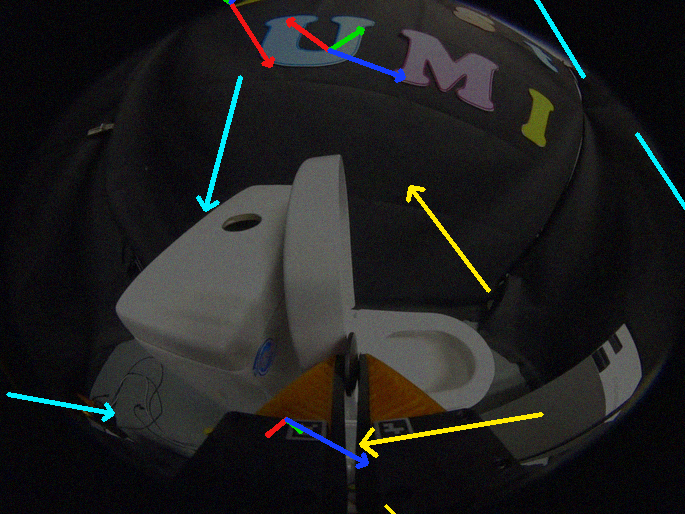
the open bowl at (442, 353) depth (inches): 21
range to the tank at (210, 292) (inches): 6
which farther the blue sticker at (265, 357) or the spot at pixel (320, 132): spot at pixel (320, 132)
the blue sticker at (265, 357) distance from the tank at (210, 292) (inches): 3
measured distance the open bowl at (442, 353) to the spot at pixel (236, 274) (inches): 23
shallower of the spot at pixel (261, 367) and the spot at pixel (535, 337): spot at pixel (261, 367)
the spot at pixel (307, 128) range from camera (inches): 22
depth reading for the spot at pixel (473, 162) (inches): 25
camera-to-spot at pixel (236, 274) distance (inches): 7
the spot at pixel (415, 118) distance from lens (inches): 21
